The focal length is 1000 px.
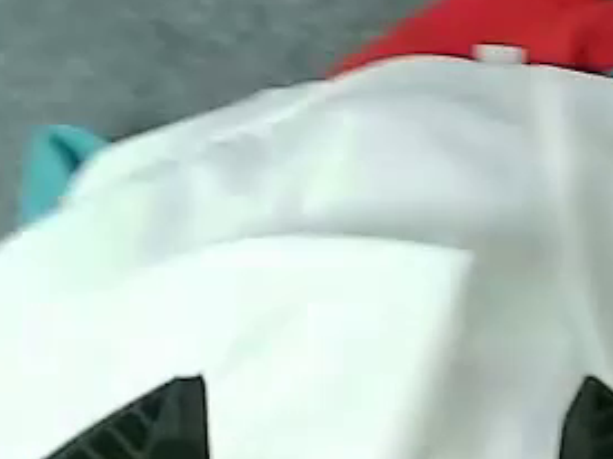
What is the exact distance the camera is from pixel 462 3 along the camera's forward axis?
1.158ft

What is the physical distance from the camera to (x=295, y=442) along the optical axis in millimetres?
217

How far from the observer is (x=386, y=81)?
0.32m

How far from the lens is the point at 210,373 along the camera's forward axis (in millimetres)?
236

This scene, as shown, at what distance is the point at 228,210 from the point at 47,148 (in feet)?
0.38

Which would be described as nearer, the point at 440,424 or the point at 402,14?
the point at 440,424

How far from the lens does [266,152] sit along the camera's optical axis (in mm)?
314

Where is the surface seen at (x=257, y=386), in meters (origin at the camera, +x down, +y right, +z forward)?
(0.035, -0.011, 0.225)

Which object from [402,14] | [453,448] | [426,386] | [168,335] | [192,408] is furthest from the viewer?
[402,14]

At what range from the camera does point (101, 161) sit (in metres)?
0.35

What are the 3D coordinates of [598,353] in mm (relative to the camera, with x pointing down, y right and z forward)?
(30, 71, 249)

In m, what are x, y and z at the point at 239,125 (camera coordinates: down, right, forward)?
(-0.034, -0.022, 0.329)

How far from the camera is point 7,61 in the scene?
0.43 metres

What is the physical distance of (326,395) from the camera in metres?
0.22

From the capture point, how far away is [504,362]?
24.4cm

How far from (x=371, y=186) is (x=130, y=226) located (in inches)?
3.05

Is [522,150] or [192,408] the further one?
[522,150]

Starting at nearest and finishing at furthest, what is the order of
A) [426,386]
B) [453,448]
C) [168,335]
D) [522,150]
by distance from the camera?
[426,386] → [453,448] → [168,335] → [522,150]

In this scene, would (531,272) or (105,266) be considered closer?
(531,272)

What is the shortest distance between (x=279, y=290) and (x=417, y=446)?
4.9cm

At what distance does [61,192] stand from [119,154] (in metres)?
0.04

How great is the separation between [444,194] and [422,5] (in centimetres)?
12.4

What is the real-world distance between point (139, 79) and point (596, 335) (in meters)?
0.22
